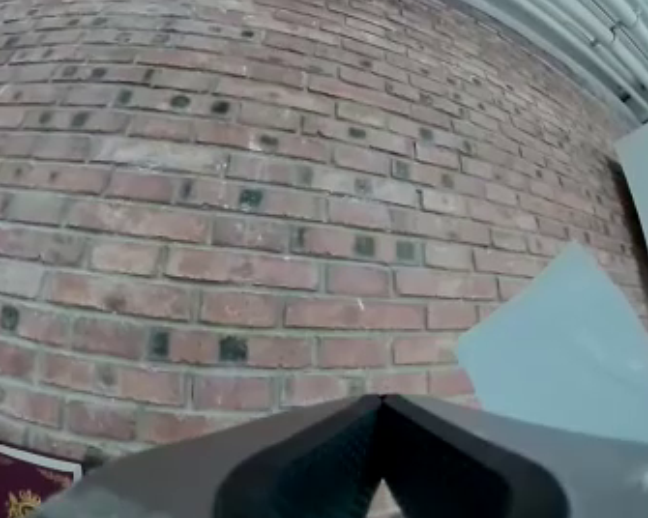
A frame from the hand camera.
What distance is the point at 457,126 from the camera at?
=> Approximately 63.0 centimetres.
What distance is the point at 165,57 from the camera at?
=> Approximately 50.2 centimetres.
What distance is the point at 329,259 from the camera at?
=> Approximately 47.4 centimetres.
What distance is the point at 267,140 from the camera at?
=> Approximately 50.3 centimetres.
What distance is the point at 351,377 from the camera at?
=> Approximately 42.9 centimetres.
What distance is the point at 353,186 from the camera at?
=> Approximately 51.7 centimetres.
